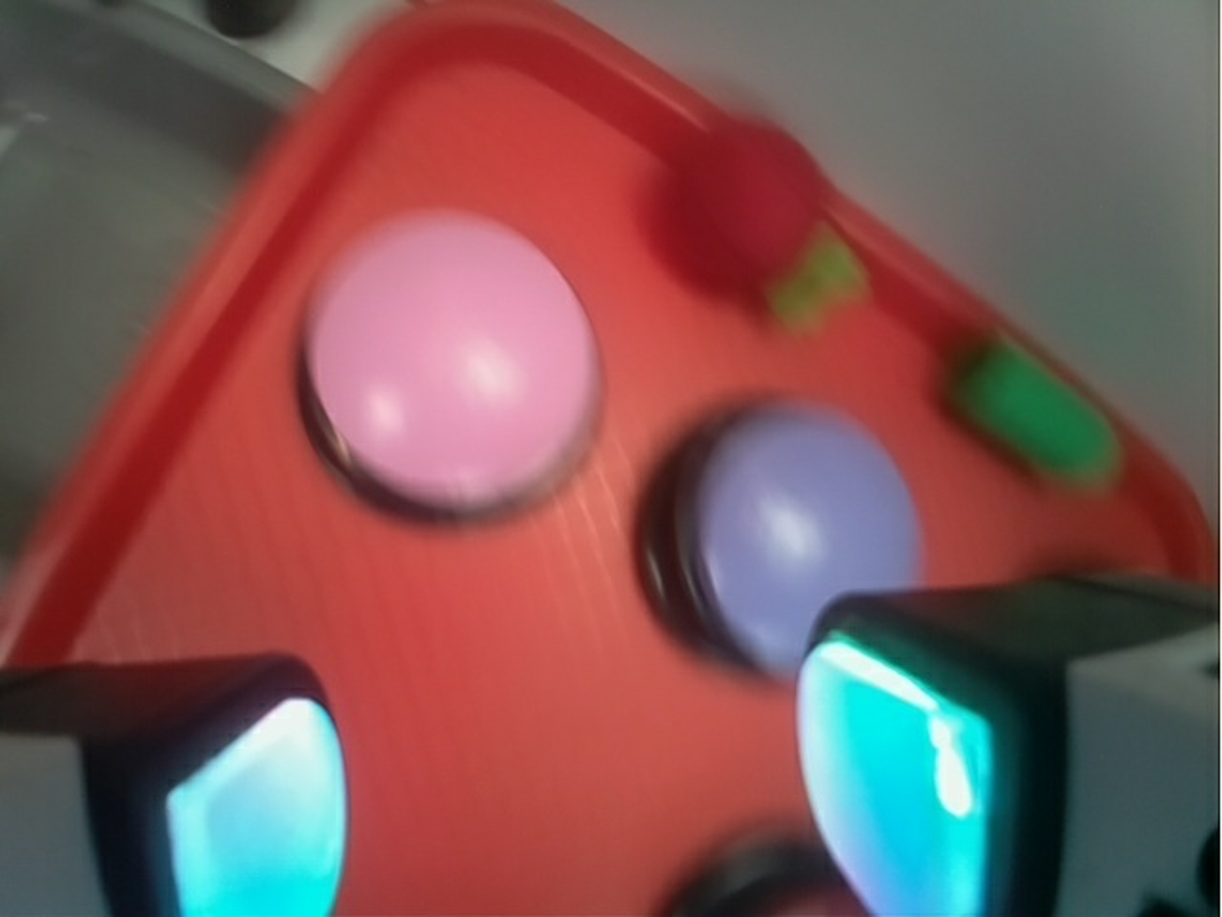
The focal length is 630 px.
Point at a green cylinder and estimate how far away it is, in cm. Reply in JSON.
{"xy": [1032, 409], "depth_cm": 21.3}
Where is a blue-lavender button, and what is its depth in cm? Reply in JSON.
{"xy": [802, 526], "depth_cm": 17.5}
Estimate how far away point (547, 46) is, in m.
0.20
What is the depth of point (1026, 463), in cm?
24.2
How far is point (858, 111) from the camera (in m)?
0.19
